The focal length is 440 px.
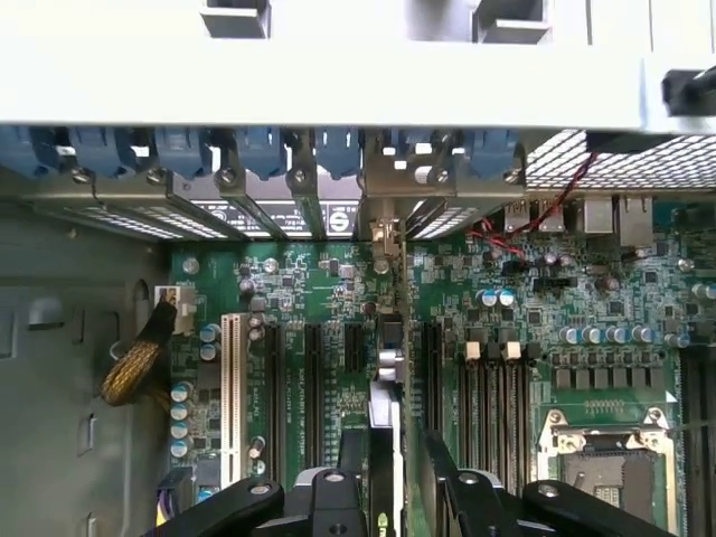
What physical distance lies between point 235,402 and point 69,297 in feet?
0.306

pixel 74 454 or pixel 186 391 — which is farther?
pixel 186 391

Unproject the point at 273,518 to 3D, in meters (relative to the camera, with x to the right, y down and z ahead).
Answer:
(-0.018, 0.053, 0.094)

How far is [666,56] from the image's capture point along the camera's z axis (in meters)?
0.089

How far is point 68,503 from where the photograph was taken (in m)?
0.155

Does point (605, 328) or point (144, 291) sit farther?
point (605, 328)

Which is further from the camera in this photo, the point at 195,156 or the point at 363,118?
the point at 195,156

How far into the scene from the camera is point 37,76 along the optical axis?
8.0 centimetres

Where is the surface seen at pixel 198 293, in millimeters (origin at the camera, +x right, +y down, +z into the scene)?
(-84, 11, 232)

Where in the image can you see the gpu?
(386, 397)

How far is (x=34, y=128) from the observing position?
108mm

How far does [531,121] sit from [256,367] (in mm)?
185

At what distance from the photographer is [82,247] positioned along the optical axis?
16.3cm

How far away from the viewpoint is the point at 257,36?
0.239 metres

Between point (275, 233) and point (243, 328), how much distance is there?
0.170 feet

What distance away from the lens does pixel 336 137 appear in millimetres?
110

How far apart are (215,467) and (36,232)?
14.2cm

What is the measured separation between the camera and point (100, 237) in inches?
6.90
